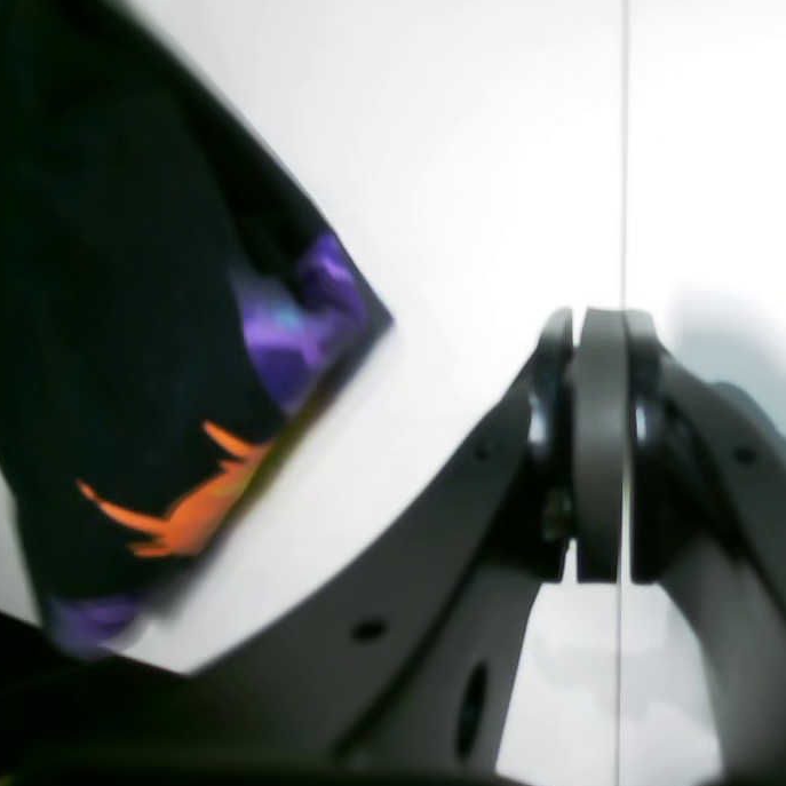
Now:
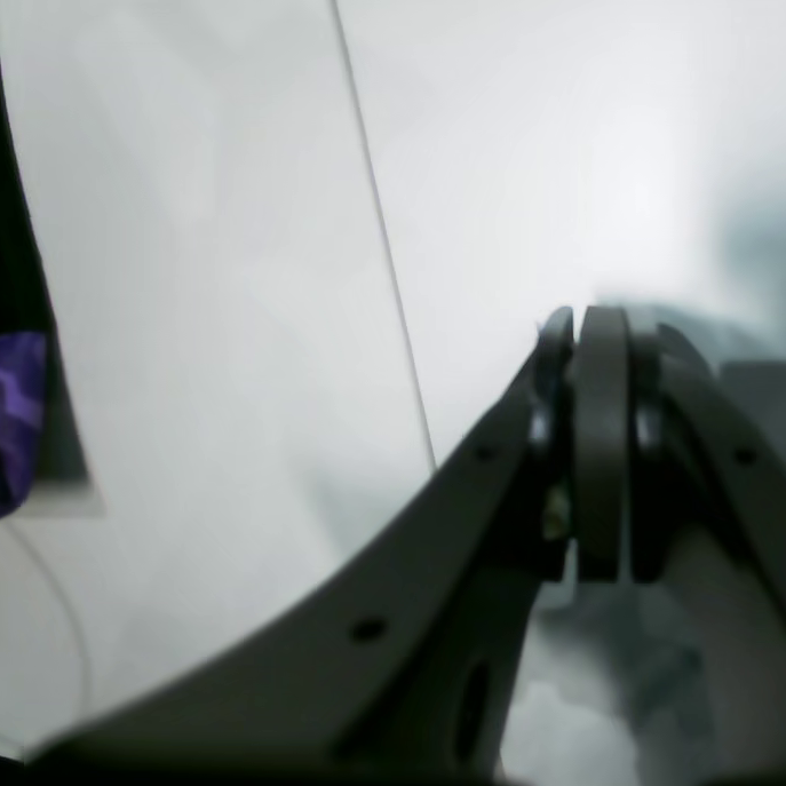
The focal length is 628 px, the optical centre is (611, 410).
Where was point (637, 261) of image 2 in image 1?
out of view
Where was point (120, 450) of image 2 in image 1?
[379, 470]
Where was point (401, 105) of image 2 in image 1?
[647, 284]
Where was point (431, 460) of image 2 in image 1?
hidden
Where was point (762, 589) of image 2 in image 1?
on the gripper
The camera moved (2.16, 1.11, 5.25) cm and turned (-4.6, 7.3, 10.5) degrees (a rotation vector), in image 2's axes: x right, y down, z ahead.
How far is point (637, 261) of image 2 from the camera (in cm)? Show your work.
Match in image 1: out of view, so can't triangulate
Depth ~ 12.4 cm
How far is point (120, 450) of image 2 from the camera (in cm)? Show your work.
Match in image 1: (379, 470)
Lens distortion: small
With the camera's turn undone = (379, 470) rotated by (4.6, -7.3, -10.5) degrees = (297, 472)
Parallax in x = 297 - 120 = 177 px
Pixels from centre = 297 - 611 = -314 px
Depth = (focal length * move right - pixels from centre * move ahead) / parallax = (628 * 2.16 - (-314) * 5.25) / 177 = (1356.48 - (-1648.5)) / 177 = 3004.98 / 177 = 17.0 cm
